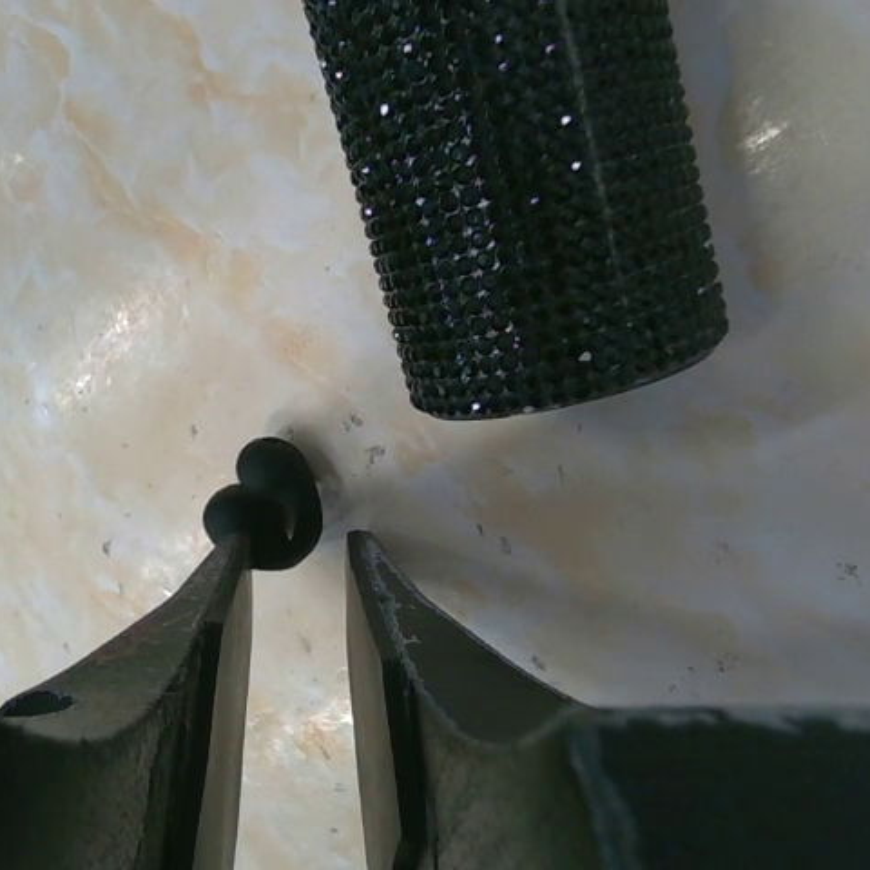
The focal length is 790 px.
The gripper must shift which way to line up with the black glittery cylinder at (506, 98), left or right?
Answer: The side of the gripper that the black glittery cylinder at (506, 98) is on is the right.
